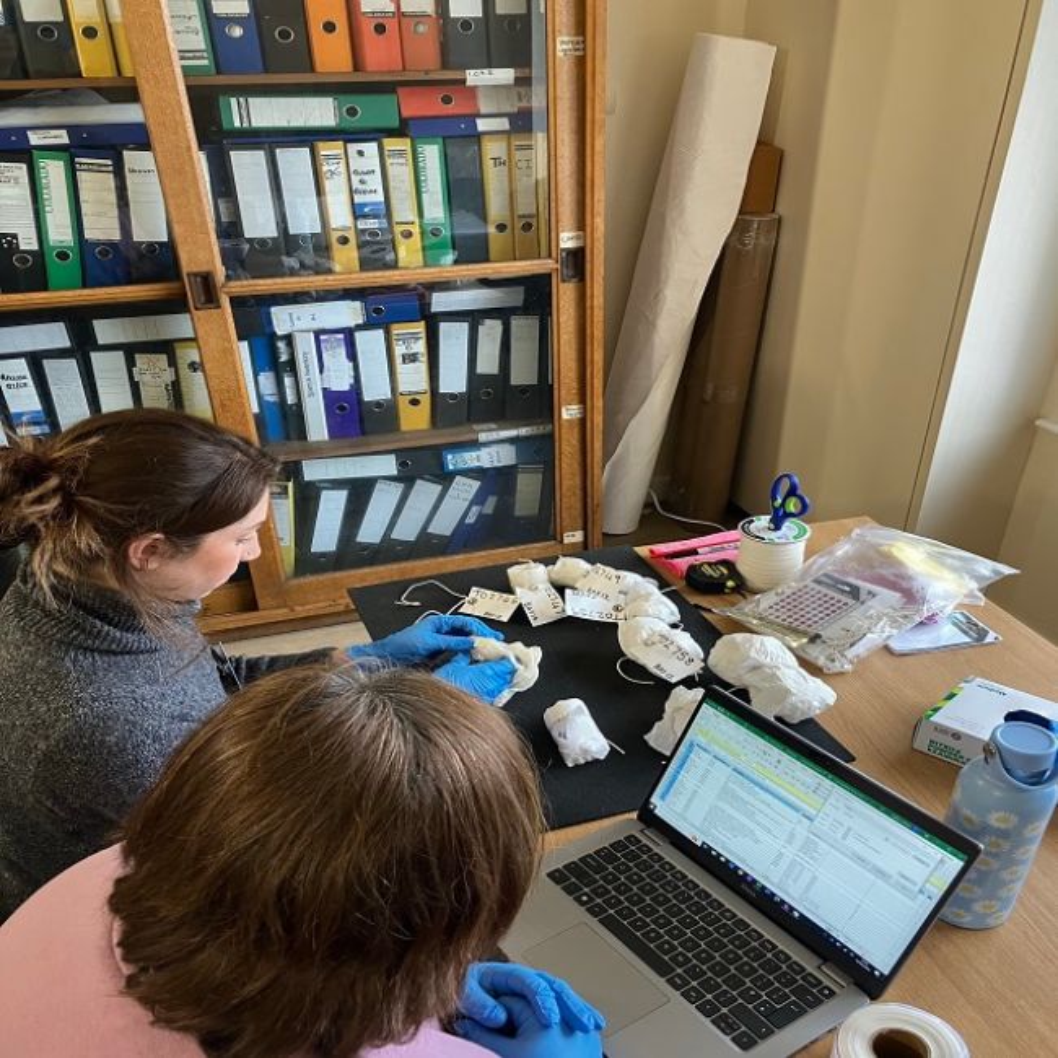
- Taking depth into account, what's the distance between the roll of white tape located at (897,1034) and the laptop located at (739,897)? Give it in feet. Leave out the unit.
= 0.7
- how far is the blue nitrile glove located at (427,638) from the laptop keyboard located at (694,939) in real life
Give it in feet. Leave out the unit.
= 1.6
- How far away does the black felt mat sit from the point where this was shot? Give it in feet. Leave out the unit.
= 4.9
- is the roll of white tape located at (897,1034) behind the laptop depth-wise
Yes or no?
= no
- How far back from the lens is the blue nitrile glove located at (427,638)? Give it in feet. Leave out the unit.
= 4.9
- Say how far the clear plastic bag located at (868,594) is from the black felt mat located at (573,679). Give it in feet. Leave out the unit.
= 1.2
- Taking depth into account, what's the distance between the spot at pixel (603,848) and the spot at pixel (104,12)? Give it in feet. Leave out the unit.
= 4.8
